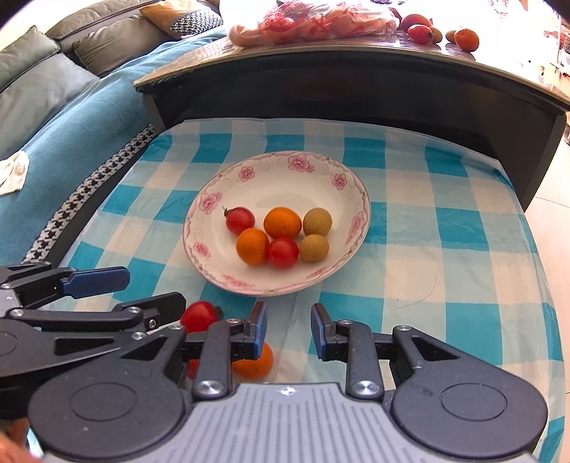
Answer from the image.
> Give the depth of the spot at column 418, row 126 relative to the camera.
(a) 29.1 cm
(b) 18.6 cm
(a)
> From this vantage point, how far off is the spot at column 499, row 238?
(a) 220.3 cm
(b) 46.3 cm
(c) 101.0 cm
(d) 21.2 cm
(d)
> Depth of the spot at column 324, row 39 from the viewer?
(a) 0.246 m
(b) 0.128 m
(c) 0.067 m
(a)
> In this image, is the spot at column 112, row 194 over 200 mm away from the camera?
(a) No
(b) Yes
(b)
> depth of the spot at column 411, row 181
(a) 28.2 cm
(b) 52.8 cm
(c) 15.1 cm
(a)
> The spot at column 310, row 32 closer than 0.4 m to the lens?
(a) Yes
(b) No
(a)
